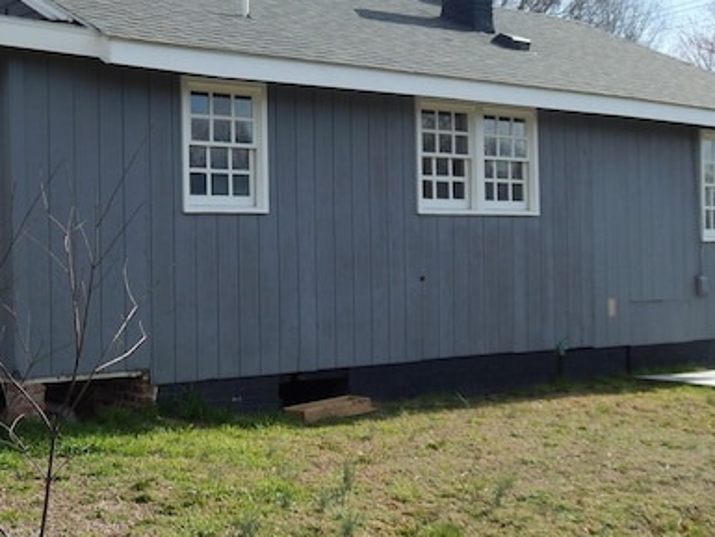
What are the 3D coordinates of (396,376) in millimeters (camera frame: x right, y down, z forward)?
(360, 999, 10265)

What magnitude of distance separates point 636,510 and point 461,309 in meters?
4.69

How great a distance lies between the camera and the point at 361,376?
10007 mm

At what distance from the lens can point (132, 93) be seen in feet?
27.6

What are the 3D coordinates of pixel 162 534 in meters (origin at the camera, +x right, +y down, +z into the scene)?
(-0.96, 1.30, 5.40)

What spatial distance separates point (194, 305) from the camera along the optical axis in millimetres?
8743

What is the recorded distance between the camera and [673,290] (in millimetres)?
12821

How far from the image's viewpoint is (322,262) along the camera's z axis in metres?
9.58

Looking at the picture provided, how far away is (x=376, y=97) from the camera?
395 inches

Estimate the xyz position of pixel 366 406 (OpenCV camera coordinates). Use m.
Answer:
(0.08, 1.16, 9.36)

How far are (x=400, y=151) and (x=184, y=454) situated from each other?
4.11m

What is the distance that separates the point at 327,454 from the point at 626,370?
5.81 metres

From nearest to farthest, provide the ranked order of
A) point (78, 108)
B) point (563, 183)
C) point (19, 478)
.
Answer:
point (19, 478), point (78, 108), point (563, 183)

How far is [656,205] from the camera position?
12.6 meters

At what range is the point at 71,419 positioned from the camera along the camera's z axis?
8126 millimetres

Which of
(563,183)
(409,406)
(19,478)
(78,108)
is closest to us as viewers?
(19,478)

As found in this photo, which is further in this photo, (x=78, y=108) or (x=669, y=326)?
(x=669, y=326)

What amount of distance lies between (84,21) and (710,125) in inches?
305

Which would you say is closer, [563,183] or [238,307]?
[238,307]

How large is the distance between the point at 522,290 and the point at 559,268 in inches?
24.0

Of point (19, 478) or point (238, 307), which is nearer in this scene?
point (19, 478)

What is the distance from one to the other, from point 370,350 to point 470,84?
8.63 feet

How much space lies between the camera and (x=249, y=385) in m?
9.18
